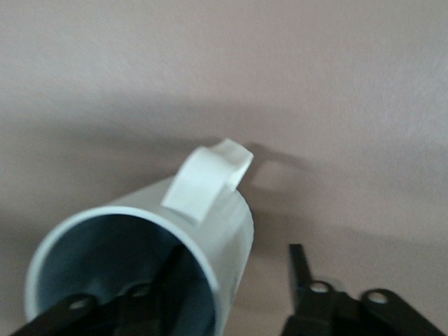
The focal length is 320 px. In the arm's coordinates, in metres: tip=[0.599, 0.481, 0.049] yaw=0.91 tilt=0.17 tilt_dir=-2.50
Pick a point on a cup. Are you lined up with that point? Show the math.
Cup: pixel (200, 228)
Spot straight below the gripper: (238, 258)
Offset right in the image ≈ -0.009 m
Offset up in the image ≈ 0.026 m
Image right, in the arm's axes = (cos(yaw), sin(yaw)) = (cos(0.91), sin(0.91)) = (0.614, 0.790)
Image up, in the arm's axes = (-sin(yaw), cos(yaw)) = (-0.790, 0.614)
Move = offset right × image right + offset up × image up = -0.009 × (0.614, 0.790) + 0.026 × (-0.790, 0.614) = (-0.026, 0.009) m
New position = tip + move = (0.599, 0.481) + (-0.026, 0.009) = (0.573, 0.490) m
Length of the move = √((-0.026)² + 0.009²) = 0.028 m
Lined up (within 0.02 m)? 0.028 ≥ 0.02, so no
